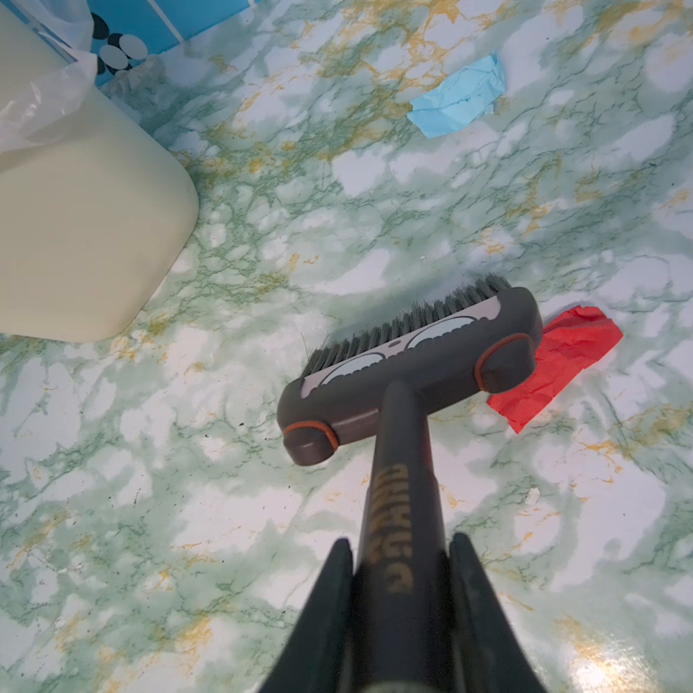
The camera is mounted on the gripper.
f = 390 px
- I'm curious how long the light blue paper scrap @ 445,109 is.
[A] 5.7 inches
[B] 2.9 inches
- B
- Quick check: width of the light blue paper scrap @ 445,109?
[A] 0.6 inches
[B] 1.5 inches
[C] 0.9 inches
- B
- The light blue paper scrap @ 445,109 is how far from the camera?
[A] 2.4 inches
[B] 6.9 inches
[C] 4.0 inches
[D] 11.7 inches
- D
